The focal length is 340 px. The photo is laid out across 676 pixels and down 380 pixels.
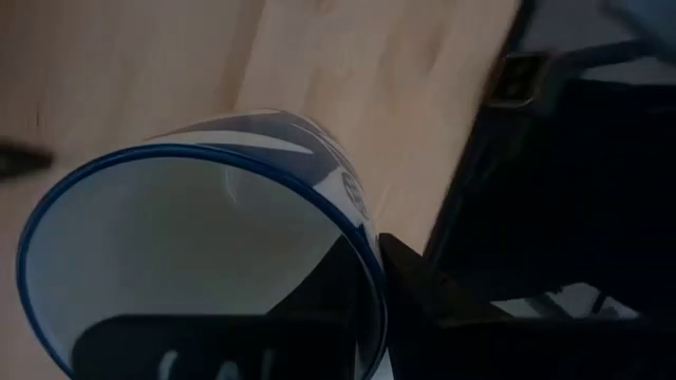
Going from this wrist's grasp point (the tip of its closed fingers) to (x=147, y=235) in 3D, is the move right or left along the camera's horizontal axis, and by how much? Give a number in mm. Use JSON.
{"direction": "left", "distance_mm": 75}

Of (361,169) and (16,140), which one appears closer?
(16,140)

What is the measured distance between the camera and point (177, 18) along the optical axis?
0.210m

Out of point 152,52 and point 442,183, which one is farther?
point 442,183

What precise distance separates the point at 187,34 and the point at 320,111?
0.325ft

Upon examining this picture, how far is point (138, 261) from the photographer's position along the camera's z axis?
0.364 feet

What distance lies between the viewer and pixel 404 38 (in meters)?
0.262

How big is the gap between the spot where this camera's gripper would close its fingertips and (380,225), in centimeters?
18.7

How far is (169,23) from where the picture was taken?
0.209 metres

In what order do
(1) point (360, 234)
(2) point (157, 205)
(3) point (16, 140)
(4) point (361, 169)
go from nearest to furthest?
(1) point (360, 234) < (2) point (157, 205) < (3) point (16, 140) < (4) point (361, 169)

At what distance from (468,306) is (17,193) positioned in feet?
0.857

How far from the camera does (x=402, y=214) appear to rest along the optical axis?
0.300 meters

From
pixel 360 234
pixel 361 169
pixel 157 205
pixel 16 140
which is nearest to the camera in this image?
pixel 360 234

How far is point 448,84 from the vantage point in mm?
284

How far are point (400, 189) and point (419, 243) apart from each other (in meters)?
0.057

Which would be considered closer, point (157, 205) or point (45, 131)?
point (157, 205)

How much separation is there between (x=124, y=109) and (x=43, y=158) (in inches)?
2.15

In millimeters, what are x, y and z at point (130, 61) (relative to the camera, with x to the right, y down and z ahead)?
(-128, -81, 207)

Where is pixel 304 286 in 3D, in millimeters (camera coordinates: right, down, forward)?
(-7, 19, 70)

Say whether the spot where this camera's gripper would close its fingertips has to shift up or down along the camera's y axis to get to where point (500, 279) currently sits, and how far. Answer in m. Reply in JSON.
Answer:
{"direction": "down", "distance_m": 0.070}

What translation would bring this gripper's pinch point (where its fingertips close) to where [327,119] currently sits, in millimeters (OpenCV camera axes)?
(-19, -75, 148)

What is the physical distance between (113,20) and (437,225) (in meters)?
0.284

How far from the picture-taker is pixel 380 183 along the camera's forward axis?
285 millimetres

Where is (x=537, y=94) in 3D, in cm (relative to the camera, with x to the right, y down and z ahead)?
(14.6, -7.4, 25.1)

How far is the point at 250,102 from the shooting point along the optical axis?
0.776 ft

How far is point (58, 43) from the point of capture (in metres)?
0.194

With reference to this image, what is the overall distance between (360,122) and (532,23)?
18.1 centimetres
